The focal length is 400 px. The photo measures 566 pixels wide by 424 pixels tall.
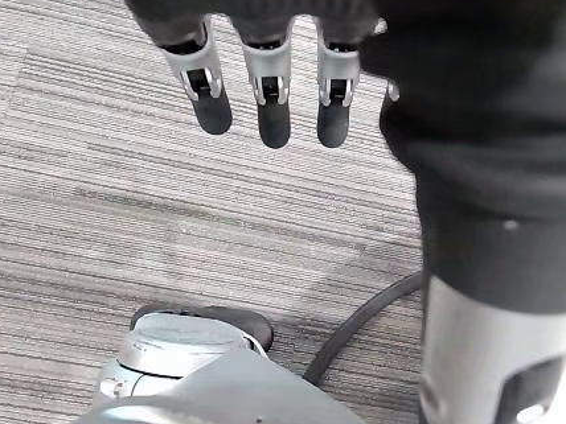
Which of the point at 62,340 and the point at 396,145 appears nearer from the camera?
the point at 396,145

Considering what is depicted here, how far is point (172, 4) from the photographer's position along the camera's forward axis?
8.5 centimetres

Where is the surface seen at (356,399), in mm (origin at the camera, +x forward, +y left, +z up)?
(551, -105, -269)

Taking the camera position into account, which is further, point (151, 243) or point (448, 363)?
point (151, 243)

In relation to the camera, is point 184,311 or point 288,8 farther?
point 184,311

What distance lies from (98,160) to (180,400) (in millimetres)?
508

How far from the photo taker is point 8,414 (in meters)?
0.537

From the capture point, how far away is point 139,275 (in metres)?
0.567

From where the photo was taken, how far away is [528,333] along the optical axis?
62 mm

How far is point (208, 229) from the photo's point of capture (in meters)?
0.581

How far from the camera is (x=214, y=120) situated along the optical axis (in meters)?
0.189

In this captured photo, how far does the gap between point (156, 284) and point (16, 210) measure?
210 millimetres

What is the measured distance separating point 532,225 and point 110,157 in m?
0.610

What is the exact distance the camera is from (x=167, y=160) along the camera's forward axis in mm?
595

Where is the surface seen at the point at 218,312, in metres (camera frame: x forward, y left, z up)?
(0.549, 0.087, -0.138)

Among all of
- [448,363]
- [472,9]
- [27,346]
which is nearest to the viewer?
[472,9]

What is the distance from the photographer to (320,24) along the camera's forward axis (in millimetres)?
145

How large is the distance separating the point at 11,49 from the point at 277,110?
58.5cm

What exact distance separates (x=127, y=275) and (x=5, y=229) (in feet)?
0.556

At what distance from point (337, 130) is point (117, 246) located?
459mm

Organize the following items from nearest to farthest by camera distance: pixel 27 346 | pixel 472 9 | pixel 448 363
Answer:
pixel 472 9
pixel 448 363
pixel 27 346

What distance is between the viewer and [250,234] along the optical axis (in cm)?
58.3

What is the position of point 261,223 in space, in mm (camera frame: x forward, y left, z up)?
(587, 31, -18)
